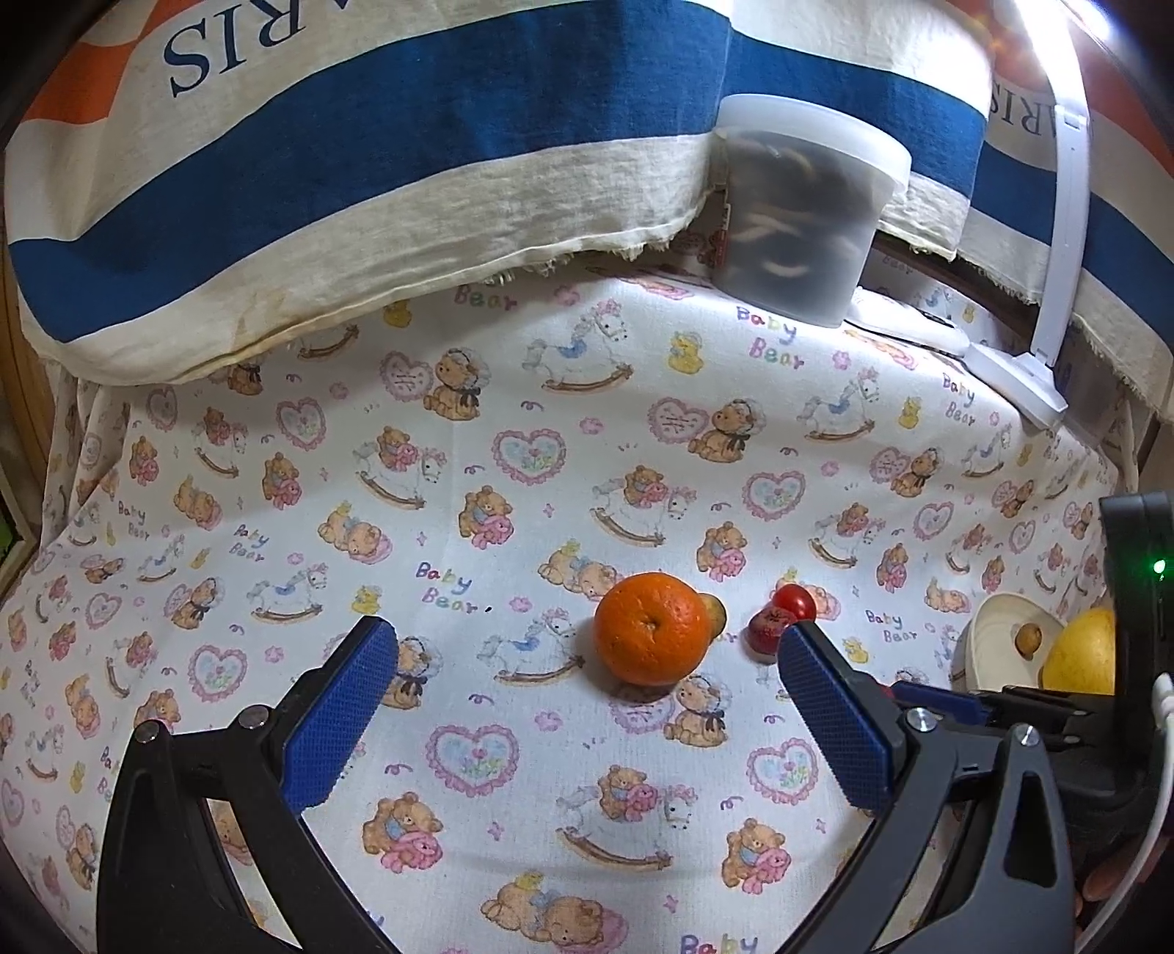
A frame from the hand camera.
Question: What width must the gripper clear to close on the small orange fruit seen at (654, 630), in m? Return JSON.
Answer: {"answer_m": 0.050}

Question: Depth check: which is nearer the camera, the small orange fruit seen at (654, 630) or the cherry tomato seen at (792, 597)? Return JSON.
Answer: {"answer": "small orange fruit"}

